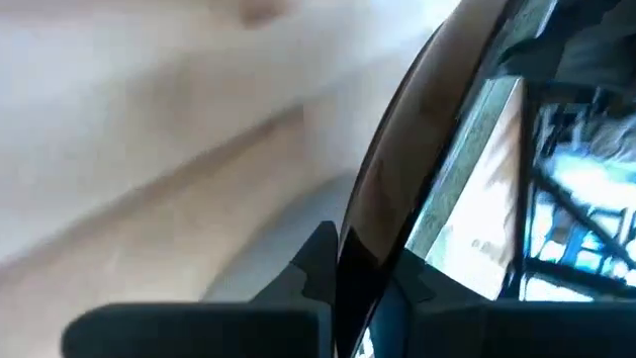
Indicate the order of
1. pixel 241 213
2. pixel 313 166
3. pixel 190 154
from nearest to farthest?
1. pixel 190 154
2. pixel 241 213
3. pixel 313 166

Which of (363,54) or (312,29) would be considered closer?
(312,29)

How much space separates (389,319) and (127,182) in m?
0.120

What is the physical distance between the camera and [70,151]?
4.83 inches

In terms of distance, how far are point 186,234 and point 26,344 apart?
69 millimetres

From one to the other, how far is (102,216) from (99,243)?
0.011 m

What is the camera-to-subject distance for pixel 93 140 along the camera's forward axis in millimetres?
127

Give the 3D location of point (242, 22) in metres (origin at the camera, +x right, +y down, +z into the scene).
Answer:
(-0.038, -0.078, 0.164)

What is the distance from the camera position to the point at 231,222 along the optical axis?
18.0 centimetres

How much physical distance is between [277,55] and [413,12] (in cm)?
14.7

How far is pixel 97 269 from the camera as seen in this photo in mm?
136

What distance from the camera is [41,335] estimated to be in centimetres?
12.7

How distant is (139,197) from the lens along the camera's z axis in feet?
0.470

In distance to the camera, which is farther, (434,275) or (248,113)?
(248,113)

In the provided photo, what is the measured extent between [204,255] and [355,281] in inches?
4.43

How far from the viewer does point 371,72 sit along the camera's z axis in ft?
0.802

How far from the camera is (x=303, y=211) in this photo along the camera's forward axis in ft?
0.721

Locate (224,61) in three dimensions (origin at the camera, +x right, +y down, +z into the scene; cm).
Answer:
(-4.6, -5.8, 16.1)

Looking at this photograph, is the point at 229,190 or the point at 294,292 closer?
the point at 294,292

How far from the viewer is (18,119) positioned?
0.111m

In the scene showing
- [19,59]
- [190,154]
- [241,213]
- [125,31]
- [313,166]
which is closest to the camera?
[19,59]

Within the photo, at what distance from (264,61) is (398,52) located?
134mm

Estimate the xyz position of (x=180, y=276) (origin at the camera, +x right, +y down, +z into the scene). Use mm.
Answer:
(-69, 49, 164)
